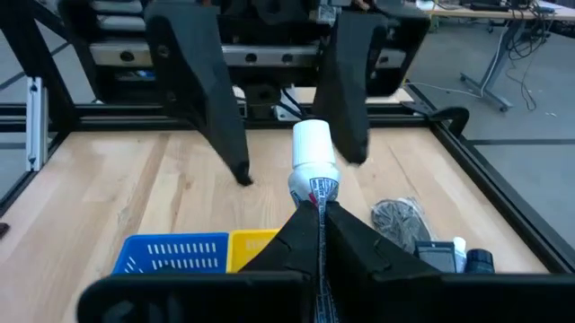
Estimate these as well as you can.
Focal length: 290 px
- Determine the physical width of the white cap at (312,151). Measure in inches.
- Approximately 0.6 inches
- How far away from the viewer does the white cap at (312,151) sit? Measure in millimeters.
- Approximately 108 millimeters
